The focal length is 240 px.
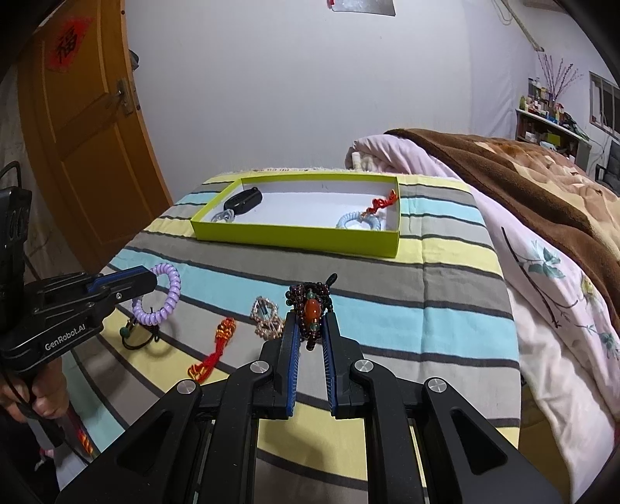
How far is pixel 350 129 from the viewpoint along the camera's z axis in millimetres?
1216

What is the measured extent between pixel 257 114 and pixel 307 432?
4.389 feet

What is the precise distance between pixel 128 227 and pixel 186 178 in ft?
1.490

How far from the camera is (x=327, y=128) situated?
3.936 feet

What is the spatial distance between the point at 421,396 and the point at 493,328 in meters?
0.158

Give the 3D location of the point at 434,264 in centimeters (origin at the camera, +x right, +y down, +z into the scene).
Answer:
(13.1, 0.4, 22.3)

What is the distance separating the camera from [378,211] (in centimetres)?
31.3

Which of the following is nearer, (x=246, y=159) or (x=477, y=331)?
(x=477, y=331)

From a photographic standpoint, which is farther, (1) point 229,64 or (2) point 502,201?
(1) point 229,64

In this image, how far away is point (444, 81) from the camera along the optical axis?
3.385 ft

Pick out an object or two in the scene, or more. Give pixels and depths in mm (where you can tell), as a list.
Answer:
- orange oval stone (311, 310): 110 mm
- red knotted tassel charm (217, 347): 185 mm
- gold wire-and-crystal trinket (266, 320)

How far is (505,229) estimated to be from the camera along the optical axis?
30.7cm

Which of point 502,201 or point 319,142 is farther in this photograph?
point 319,142

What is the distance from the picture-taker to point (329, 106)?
111.6 centimetres

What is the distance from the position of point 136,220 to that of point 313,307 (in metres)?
1.300

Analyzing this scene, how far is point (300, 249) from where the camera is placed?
27.6 cm

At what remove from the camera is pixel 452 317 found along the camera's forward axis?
17.5 cm

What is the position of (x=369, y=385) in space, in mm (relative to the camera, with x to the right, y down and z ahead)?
(20, 40, 67)
